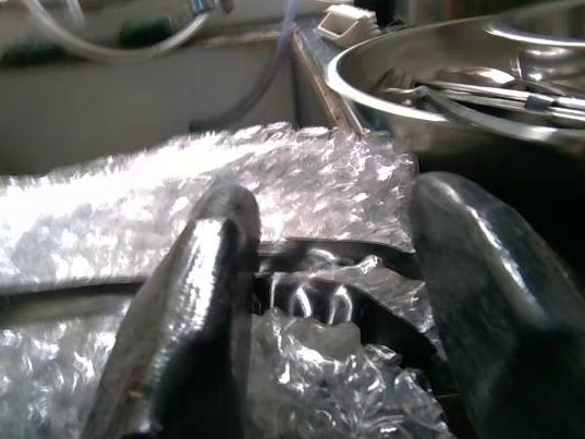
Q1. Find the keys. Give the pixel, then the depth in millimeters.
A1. I don't see the keys anywhere in the frame.

Q2. What's the camera depth reading for point x=272, y=422?
A2. I'd estimate 76mm.

Q3. Depth of point x=177, y=56 from the viewer?
A3. It's 504mm away.

